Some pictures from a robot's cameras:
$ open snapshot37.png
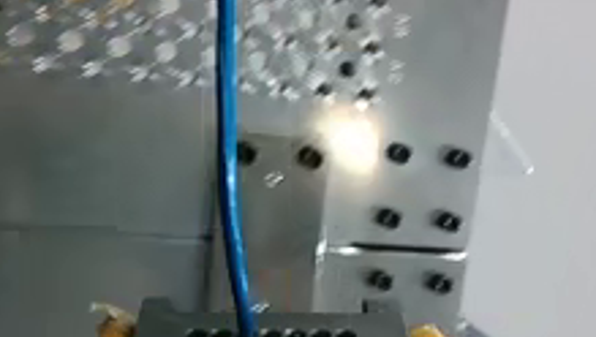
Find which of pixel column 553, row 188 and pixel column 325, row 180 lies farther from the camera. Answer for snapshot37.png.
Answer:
Pixel column 553, row 188.
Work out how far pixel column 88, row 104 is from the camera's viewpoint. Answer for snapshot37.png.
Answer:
34.7cm.
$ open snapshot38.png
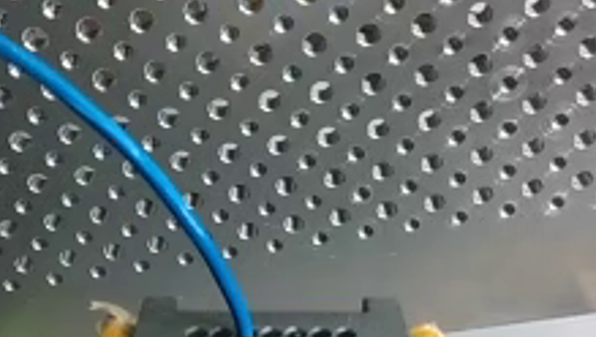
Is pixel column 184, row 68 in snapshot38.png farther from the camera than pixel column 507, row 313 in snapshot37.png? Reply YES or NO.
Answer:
NO.
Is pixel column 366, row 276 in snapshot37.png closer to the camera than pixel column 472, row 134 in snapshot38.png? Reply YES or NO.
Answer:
NO.
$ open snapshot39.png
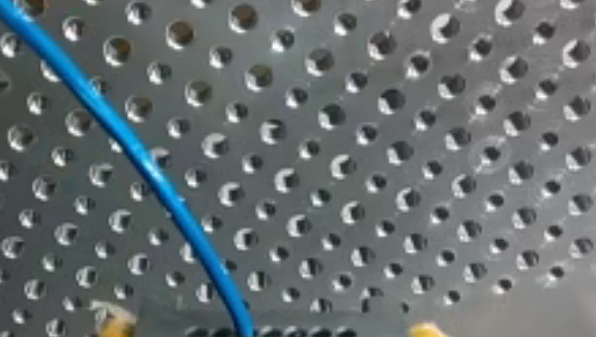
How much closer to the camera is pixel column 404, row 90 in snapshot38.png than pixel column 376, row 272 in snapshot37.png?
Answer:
6.4cm.
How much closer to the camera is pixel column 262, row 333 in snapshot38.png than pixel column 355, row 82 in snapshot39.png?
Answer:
13.9cm.
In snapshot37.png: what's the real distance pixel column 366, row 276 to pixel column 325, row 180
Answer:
5.1cm.
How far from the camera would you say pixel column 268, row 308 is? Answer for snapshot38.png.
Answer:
37.6cm.
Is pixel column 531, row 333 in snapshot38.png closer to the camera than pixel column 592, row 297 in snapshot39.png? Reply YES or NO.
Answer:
NO.
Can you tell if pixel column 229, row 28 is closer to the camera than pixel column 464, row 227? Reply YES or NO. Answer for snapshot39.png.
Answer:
YES.
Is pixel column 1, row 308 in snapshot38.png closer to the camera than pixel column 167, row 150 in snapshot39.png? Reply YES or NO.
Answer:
NO.
